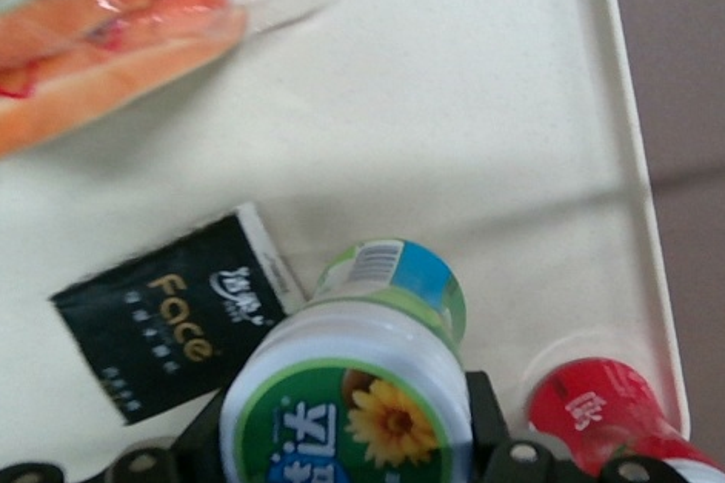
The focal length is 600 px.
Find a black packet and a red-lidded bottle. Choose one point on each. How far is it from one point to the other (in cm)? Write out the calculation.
Black packet: pixel (170, 314), depth ~ 19.9 cm
Red-lidded bottle: pixel (601, 414), depth ~ 20.2 cm
Offset in the image plane ~ 15.0 cm
Depth offset = 20.2 - 19.9 = 0.3 cm
Distance = sqrt(offset in the image plane**2 + depth offset**2) = sqrt(15.0**2 + 0.3**2) = 15.0 cm
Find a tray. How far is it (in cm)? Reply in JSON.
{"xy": [470, 99], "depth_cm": 21.4}
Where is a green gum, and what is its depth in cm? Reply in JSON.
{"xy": [347, 429], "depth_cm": 12.1}
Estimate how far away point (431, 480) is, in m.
0.121
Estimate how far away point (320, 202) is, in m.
0.221
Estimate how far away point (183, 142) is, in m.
0.217
